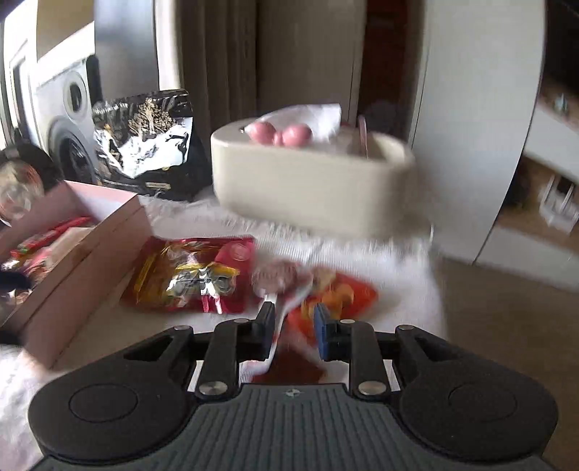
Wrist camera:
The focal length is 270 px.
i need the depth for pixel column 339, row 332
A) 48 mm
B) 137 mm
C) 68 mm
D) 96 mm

D)

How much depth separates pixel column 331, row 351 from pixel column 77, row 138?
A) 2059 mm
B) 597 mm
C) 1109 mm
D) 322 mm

B)

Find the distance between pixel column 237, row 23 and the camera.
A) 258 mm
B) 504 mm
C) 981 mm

B)

